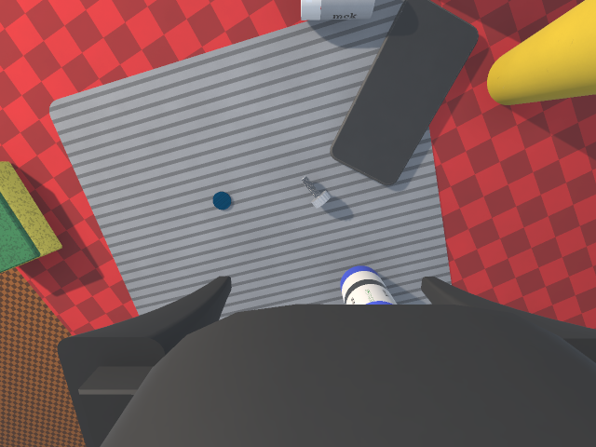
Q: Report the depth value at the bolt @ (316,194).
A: About 27cm.
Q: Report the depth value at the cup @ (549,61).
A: About 19cm.
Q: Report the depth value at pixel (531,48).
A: About 20cm.
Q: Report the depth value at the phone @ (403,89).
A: About 25cm.
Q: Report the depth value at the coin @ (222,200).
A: About 29cm.
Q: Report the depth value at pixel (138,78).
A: About 26cm.
